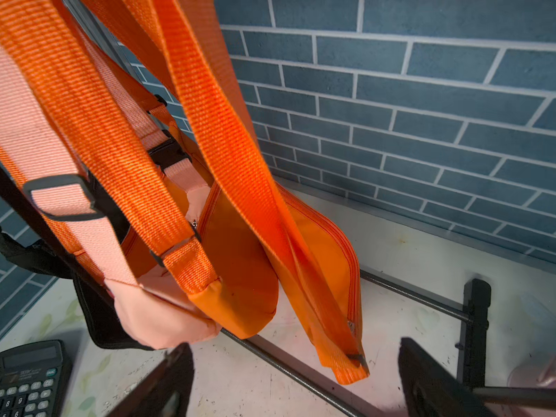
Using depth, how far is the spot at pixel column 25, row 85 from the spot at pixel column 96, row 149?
4.3 centimeters
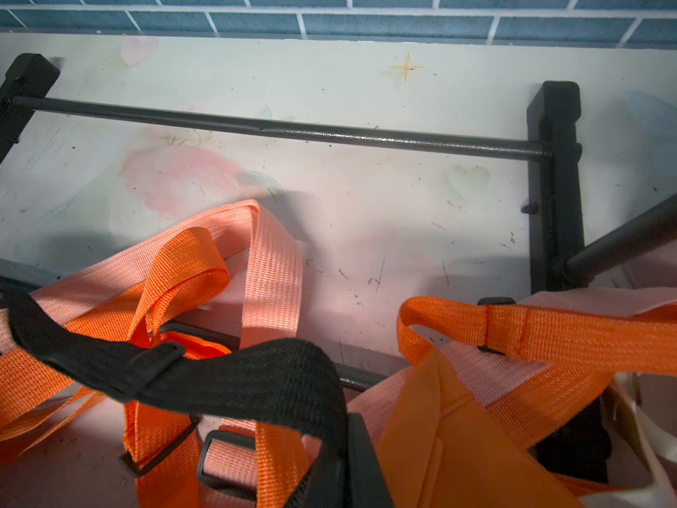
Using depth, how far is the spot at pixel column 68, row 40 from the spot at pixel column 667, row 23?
67.1 centimeters
